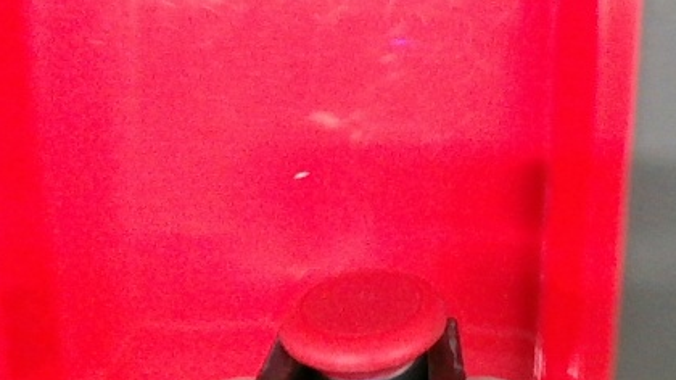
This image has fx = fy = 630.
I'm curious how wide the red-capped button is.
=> ~3.8 cm.
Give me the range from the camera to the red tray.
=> ~25.9 cm.
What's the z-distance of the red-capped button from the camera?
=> ~14.4 cm.
